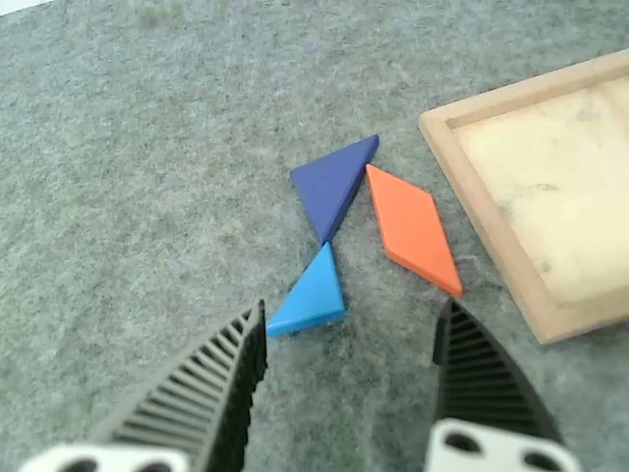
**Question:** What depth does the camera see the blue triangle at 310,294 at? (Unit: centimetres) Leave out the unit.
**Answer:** 18.1

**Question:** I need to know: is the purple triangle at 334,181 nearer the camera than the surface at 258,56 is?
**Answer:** Yes.

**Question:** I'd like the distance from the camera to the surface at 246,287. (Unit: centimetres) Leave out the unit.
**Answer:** 19.8

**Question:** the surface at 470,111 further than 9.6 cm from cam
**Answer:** Yes.

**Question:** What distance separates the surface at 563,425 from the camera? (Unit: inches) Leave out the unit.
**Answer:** 6.0

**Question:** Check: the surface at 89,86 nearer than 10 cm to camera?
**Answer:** No.

